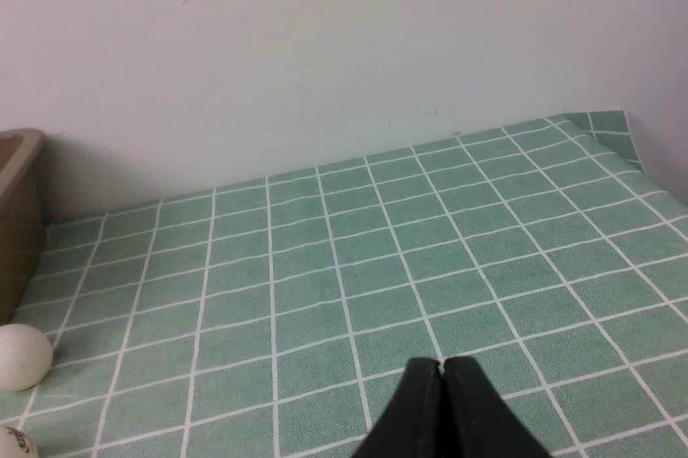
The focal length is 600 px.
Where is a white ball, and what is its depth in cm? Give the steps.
Location: (18, 344)
Opposite edges: (20, 324), (20, 390)
Apparent size = 390 - 324 = 66 px
Real size: about 3.9 cm
Depth = focal length * real size / apparent size = 600 * 3.9 / 66 = 35.5 cm
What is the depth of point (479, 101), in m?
0.599
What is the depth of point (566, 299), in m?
0.379
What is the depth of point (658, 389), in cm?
31.1
